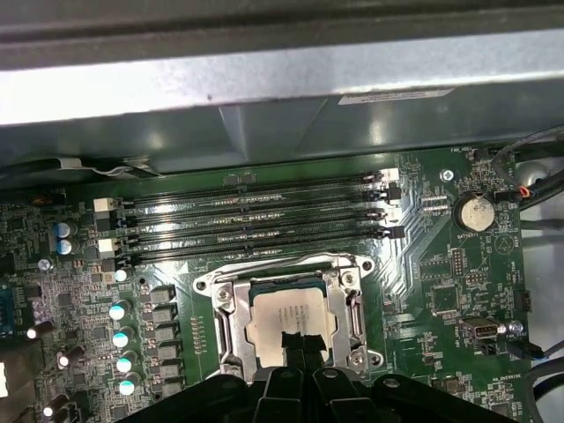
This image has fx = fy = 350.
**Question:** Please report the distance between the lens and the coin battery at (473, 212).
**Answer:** By my estimate, the coin battery at (473, 212) is 20.0 centimeters from the camera.

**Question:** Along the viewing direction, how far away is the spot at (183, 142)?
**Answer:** From the viewpoint of this photo, the spot at (183, 142) is 13.7 centimeters away.

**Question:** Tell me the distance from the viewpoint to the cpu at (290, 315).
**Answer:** The camera is separated from the cpu at (290, 315) by 19.3 centimeters.

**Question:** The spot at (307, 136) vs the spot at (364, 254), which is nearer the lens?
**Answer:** Of the spot at (307, 136) and the spot at (364, 254), the shallower in depth is the spot at (307, 136).

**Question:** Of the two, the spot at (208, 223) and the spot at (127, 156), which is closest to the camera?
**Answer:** In this photo, of the spot at (208, 223) and the spot at (127, 156), the one closer to the camera is the spot at (127, 156).

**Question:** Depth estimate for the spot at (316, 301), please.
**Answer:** The distance from the camera to the spot at (316, 301) is 19.3 centimeters.

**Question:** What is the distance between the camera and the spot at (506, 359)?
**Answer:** In this image, the depth of the spot at (506, 359) is roughly 21.1 centimeters.

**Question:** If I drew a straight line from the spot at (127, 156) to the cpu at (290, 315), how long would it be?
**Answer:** The segment joining the spot at (127, 156) and the cpu at (290, 315) has a length of 11.7 centimeters.

